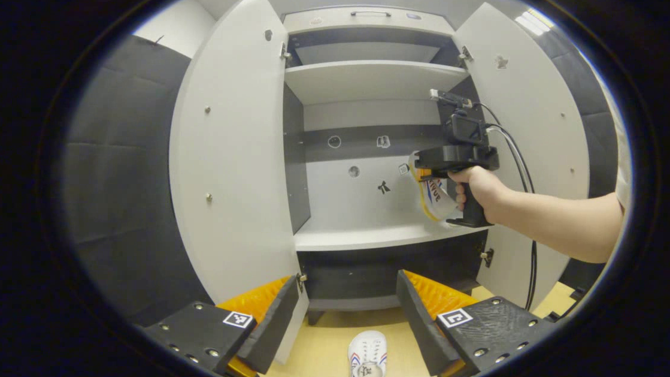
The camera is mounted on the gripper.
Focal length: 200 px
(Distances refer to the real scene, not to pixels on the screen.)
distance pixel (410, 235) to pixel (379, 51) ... 0.651m
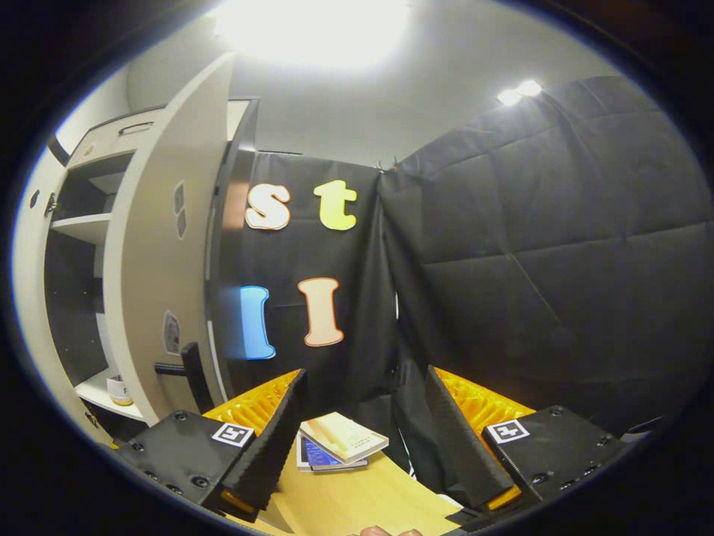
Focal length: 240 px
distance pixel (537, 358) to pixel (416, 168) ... 0.854m
